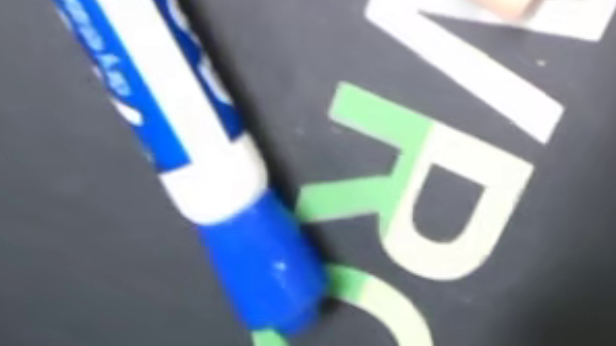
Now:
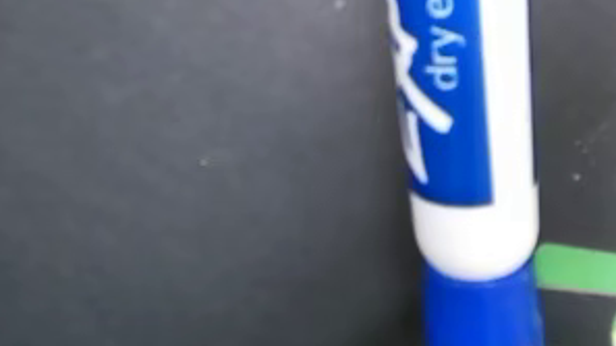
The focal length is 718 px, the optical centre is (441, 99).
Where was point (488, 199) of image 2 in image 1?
[188, 161]
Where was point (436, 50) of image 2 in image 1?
[108, 70]
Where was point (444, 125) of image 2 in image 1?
[138, 118]
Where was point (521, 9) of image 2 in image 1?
[158, 26]
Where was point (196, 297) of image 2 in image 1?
[101, 293]
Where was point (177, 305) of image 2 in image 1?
[93, 302]
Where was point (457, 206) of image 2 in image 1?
[172, 170]
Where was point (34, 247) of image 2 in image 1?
out of view
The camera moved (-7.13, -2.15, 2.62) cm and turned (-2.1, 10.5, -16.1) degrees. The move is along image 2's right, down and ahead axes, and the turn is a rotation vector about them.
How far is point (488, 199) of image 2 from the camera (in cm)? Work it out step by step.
Same point in image 1: (188, 161)
Lens distortion: small
Without the rotation = (188, 161) rotated by (2.1, -10.5, 16.1) degrees = (25, 41)
Shift in x = 25 - 488 = -463 px
Pixels from centre = 25 - 441 = -416 px
Depth = (focal length · move right - pixels from centre · move ahead) / shift = (718 · (-7.13) - (-416) · 2.62) / (-463) = (-5119.34 - (-1089.92)) / (-463) = -4029.42 / (-463) = 8.7 cm
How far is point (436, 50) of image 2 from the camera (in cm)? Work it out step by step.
Same point in image 1: (108, 70)
Lens distortion: small
Without the rotation = (108, 70) rotated by (2.1, -10.5, 16.1) degrees = (-41, -82)
Shift in x = -41 - 436 = -477 px
Pixels from centre = -41 - 441 = -482 px
Depth = (focal length · move right - pixels from centre · move ahead) / shift = (718 · (-7.13) - (-482) · 2.62) / (-477) = (-5119.34 - (-1262.84)) / (-477) = -3856.5 / (-477) = 8.1 cm
